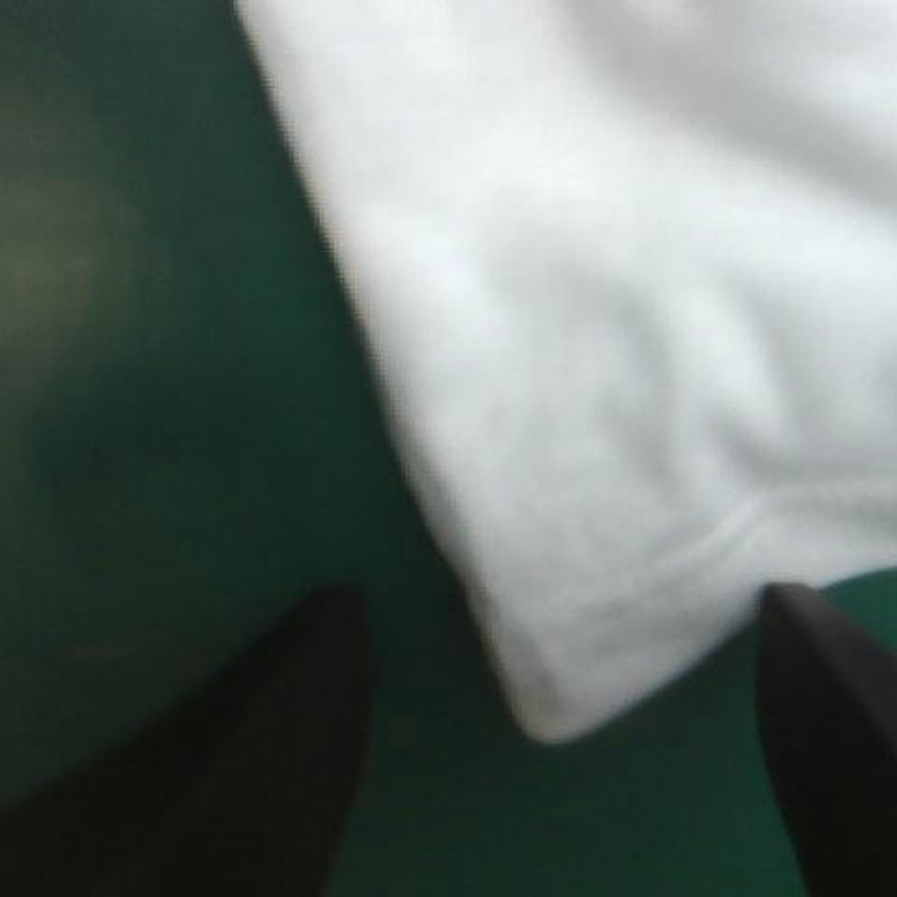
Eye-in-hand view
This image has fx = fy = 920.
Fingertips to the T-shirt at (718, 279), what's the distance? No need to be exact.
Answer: roughly 5 centimeters
